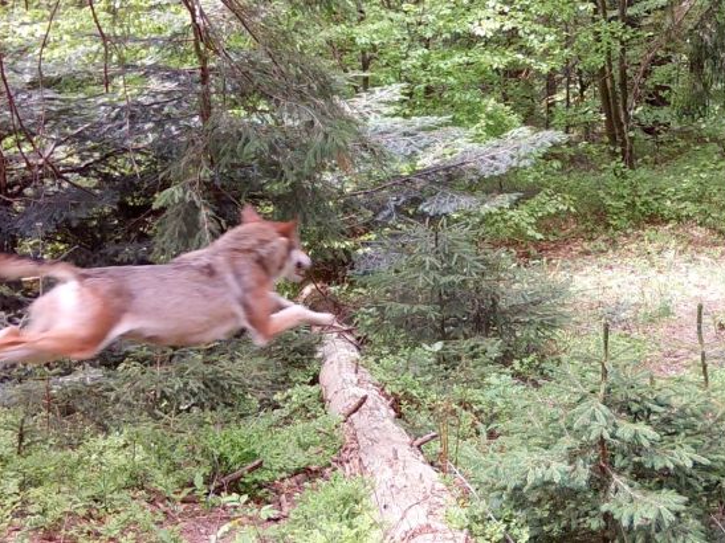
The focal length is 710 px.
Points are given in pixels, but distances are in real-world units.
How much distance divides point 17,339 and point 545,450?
282 centimetres

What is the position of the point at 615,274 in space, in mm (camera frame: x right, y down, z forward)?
(4482, 59, 12608)

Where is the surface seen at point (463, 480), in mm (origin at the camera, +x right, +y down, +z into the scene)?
(691, 1433, 4880)

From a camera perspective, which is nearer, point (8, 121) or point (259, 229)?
point (259, 229)

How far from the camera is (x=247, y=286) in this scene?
327cm

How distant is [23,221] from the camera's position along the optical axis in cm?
713

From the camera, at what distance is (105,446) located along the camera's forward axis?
5.69m

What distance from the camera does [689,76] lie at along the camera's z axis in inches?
583

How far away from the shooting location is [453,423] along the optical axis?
627 centimetres

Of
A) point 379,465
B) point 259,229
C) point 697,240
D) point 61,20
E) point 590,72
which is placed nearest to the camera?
point 259,229

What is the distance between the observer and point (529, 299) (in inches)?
323

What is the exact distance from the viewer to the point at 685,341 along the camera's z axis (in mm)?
9419

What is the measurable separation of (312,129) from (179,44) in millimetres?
2018

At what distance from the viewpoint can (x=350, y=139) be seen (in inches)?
269

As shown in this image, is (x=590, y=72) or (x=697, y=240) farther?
(x=590, y=72)

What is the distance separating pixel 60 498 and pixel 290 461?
173cm

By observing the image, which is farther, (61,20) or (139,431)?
(61,20)

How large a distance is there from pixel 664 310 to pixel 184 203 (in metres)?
7.11

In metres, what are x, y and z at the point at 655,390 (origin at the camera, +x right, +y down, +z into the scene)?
(1.71, 0.69, 4.16)

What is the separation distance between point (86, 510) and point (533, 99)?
1654 centimetres

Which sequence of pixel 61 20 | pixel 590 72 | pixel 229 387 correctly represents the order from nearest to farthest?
pixel 229 387, pixel 61 20, pixel 590 72

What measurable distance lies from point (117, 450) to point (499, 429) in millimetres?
3038

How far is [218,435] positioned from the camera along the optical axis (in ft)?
19.1
